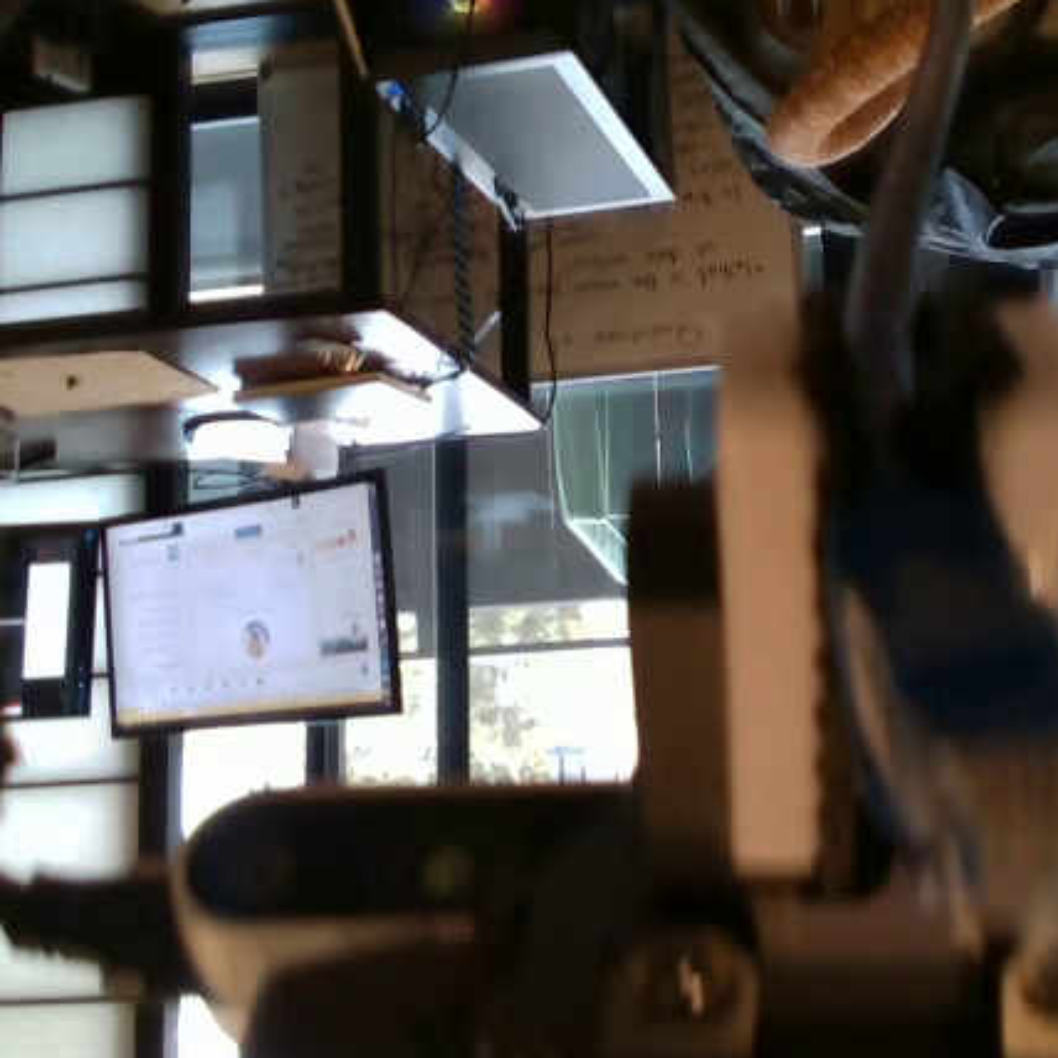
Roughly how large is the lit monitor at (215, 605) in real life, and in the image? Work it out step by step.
Real size ≈ 37.8 cm
Edge pixels: (110, 614), (394, 592)
Size in the image = √((394 − 110)² + (614 − 592)²) = 285 px
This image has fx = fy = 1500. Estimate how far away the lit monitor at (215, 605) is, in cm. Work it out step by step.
Distance from the camera = focal length × real size ÷ size in the image = 1500 × 37.8 ÷ 285 = 198.9 cm
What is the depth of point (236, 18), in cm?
248.5
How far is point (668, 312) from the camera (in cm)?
246.7
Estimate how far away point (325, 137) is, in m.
2.597
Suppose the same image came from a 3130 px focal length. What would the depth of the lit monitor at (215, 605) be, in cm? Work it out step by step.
Distance from the camera = focal length × real size ÷ size in the image = 3130 × 37.8 ÷ 285 = 415.1 cm
